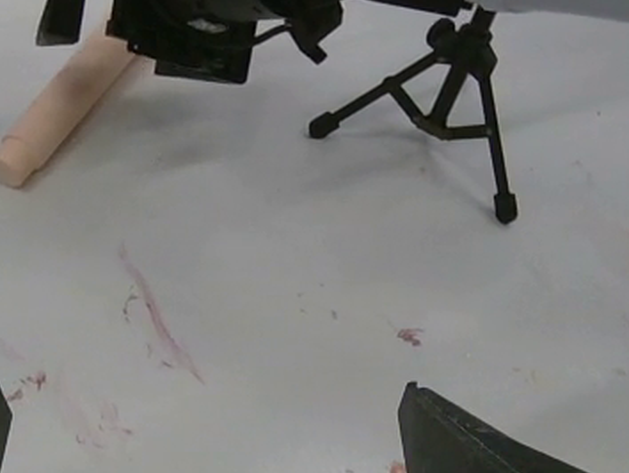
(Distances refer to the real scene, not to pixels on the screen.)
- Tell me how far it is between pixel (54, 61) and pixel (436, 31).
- 11.5 inches
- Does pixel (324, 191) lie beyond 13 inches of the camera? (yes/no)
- yes
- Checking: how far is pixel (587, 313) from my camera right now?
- 19.3 inches
